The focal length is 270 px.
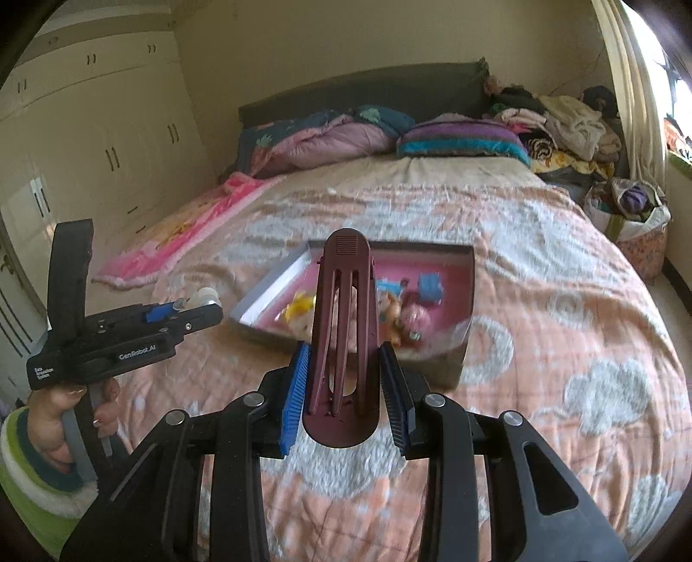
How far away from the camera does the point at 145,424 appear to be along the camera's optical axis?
0.253 metres

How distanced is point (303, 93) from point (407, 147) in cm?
138.6

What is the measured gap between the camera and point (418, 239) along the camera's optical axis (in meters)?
0.483

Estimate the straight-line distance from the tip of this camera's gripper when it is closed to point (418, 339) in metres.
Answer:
0.165

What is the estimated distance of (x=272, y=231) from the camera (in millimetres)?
660

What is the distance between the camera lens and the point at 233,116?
2.144 metres

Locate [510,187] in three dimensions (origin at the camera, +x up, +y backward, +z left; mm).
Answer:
(263, -586, -455)

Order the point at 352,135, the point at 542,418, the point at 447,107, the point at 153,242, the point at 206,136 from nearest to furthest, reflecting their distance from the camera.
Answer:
the point at 542,418
the point at 153,242
the point at 352,135
the point at 447,107
the point at 206,136

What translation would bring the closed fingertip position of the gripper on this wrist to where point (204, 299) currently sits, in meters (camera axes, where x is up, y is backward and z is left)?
(0.022, -0.086, 0.126)

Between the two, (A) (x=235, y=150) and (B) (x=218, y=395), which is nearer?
(B) (x=218, y=395)

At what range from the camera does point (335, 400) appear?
10.2 centimetres

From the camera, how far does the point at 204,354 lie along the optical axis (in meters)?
0.341

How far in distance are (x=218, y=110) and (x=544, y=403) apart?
312.8cm

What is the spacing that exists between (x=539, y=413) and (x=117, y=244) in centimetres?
264.9

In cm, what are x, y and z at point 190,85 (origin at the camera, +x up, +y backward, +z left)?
(221.0, -195.6, 170.1)

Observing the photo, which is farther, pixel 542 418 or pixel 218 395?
pixel 218 395

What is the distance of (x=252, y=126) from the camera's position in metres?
2.048

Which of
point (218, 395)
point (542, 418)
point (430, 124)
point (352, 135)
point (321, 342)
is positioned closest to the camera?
point (321, 342)

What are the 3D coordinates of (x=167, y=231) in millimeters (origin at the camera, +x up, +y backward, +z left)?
(239, -1003, 807)

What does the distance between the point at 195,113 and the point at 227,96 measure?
1.660 ft

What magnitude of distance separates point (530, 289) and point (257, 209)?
840 millimetres

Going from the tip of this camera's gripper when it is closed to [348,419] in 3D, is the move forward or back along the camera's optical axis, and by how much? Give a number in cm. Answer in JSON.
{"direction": "back", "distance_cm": 3.2}

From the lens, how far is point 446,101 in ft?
4.890

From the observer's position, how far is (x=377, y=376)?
0.347ft

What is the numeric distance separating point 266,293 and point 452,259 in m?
0.296

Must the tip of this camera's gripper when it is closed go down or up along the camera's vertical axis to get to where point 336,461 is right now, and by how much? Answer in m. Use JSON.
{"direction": "down", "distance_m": 0.126}

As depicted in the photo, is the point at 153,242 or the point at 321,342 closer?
the point at 321,342
